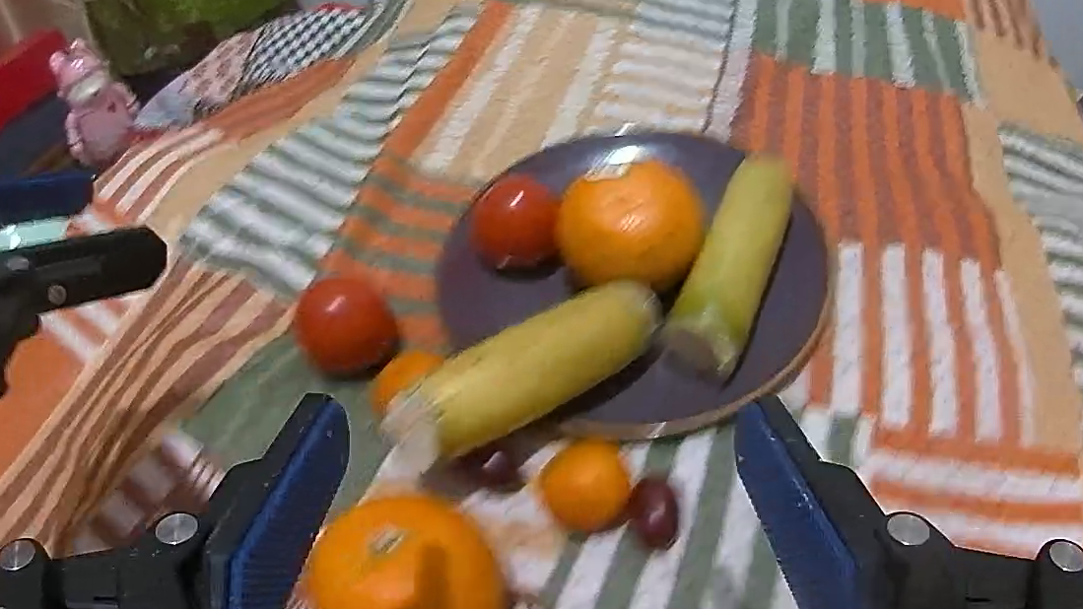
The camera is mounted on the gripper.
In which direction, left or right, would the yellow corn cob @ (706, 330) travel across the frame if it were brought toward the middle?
left

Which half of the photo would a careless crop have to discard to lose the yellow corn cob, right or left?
right

